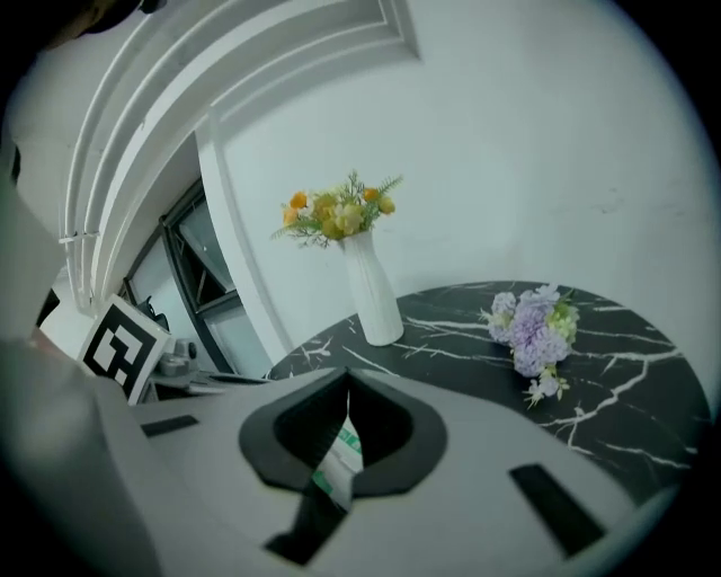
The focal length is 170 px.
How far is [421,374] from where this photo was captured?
9.65 inches

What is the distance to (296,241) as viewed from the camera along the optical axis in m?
0.61

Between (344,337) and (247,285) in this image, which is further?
(247,285)

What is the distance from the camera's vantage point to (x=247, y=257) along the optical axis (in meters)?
0.63

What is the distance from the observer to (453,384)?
20.1cm

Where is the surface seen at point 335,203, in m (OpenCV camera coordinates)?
(-0.035, -0.161, 0.303)

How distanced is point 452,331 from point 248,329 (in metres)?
1.34

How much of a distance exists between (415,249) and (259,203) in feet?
2.05

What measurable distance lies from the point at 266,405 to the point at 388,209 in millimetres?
344

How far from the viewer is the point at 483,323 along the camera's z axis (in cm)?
29.0

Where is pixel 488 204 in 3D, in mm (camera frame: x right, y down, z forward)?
(476, -295, 472)

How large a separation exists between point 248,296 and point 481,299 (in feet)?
2.71

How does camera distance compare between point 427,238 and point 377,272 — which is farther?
point 427,238

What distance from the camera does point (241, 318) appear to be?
1.15 m

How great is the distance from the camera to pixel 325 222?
312 millimetres

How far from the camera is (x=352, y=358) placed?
0.35m

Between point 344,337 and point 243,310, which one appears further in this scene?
point 243,310

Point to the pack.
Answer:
(336, 454)
